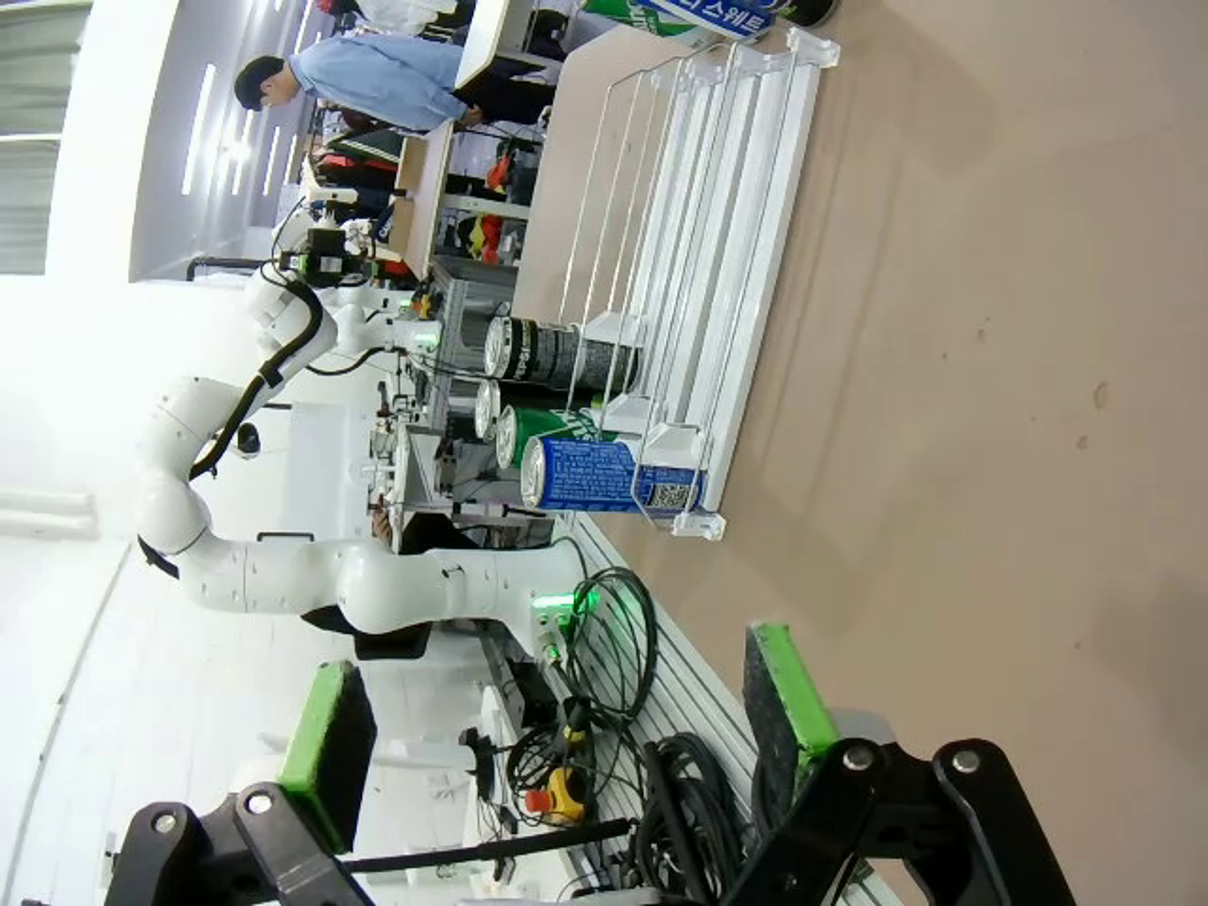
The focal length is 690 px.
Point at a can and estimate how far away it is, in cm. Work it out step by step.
Pixel: (569, 472)
Edges: (521, 471), (704, 480)
Span in pixels = sqrt((704 - 521)^2 + (480 - 471)^2) = 183 px
Actual span: about 13.9 cm
Depth = focal length * actual span / span in pixels = 690 * 13.9 / 183 = 52.4 cm
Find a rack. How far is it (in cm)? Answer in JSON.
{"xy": [689, 221], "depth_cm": 57.6}
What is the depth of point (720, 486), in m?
0.52
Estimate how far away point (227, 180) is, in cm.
485.6
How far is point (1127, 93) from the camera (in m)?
0.21
